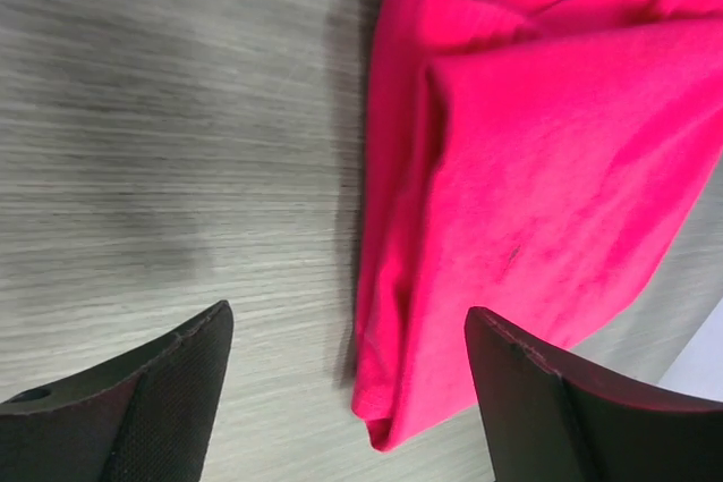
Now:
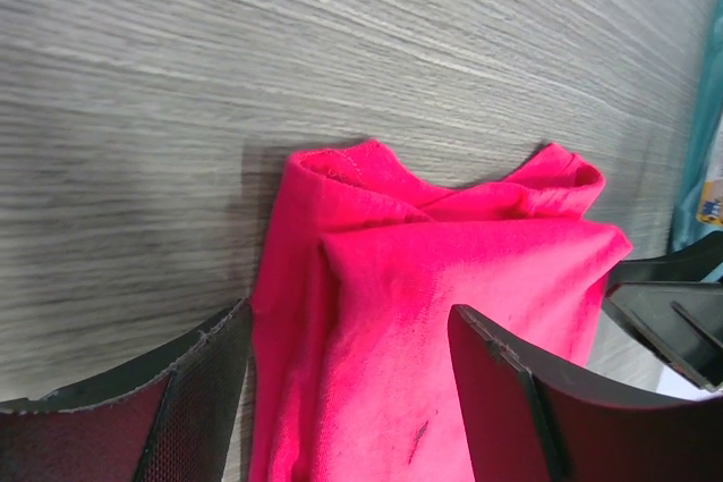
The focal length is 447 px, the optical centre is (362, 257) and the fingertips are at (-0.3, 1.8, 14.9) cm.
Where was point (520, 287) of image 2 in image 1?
[640, 108]
